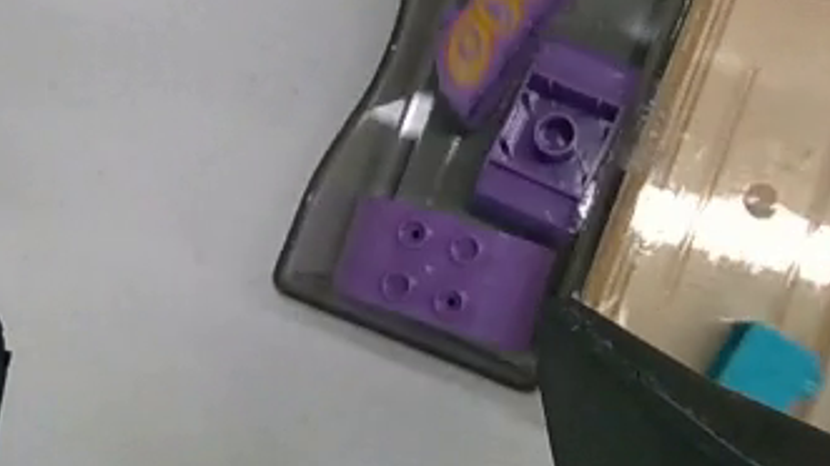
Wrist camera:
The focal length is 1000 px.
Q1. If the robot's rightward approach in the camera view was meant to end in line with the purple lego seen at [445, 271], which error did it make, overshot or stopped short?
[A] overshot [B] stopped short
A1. [B] stopped short

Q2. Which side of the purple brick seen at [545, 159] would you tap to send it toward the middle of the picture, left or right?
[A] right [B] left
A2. [A] right

